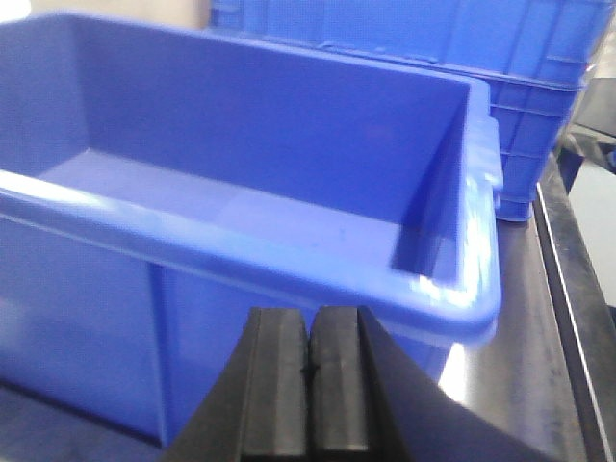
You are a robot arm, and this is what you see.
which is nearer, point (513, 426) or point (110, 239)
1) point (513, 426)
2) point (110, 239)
2
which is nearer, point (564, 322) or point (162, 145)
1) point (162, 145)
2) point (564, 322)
2
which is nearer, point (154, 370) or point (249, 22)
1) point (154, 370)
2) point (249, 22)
1
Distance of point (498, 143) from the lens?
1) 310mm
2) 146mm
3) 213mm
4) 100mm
1
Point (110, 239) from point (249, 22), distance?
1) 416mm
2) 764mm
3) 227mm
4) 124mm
1
